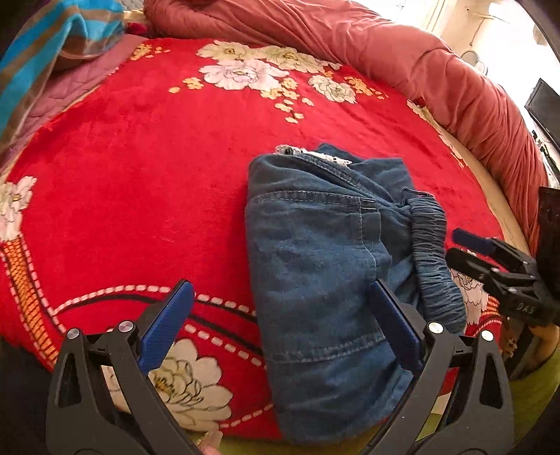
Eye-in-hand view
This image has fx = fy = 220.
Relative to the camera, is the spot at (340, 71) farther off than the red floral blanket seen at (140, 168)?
yep
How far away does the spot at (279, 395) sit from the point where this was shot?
about 8.8 cm
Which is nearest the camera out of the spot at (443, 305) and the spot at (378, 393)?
the spot at (378, 393)
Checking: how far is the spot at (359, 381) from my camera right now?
about 8.2 cm
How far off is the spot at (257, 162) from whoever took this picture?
about 15.1 cm
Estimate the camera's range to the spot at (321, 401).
about 7.7 cm
